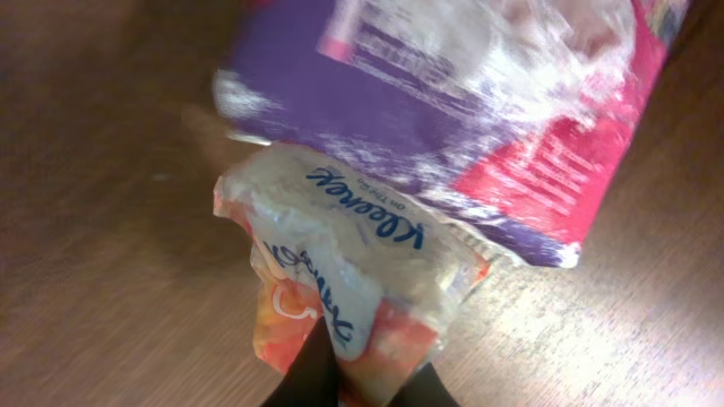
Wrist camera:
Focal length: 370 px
In camera coordinates, the spot at (240,258) has a depth of 156 mm.
Of the spot at (94,128) and the spot at (713,114), the one nearer the lens is the spot at (94,128).
The depth gap between the spot at (430,183) and the farther spot at (174,120) is 31 mm.
The range from the camera to the spot at (700,110) is 205 mm.
The spot at (16,97) sits 130 mm from the camera.
